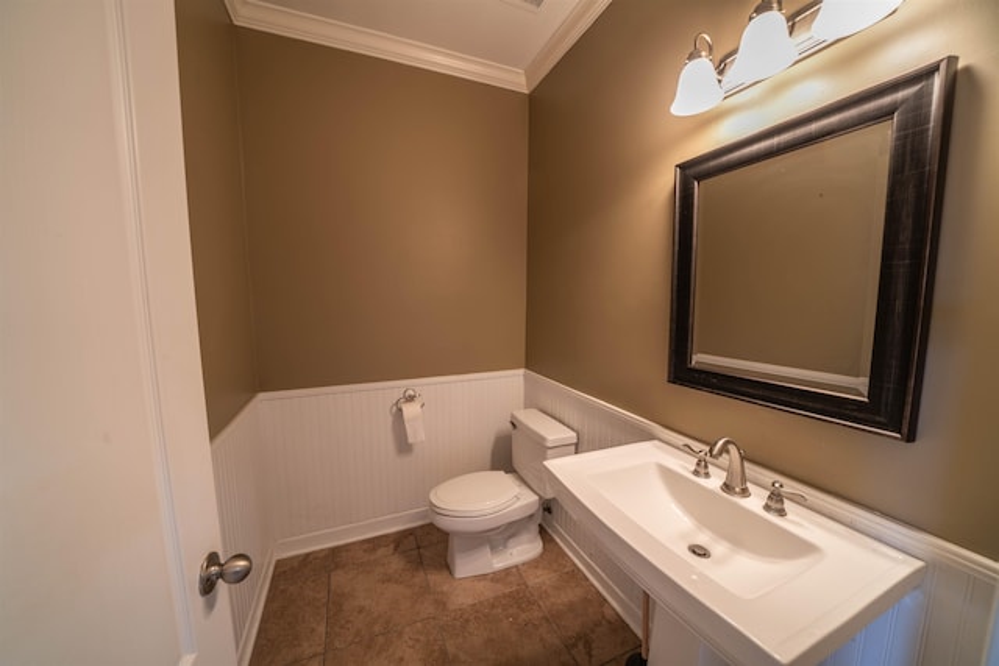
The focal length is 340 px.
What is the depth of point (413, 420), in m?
1.934
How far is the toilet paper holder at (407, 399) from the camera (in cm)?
200.8
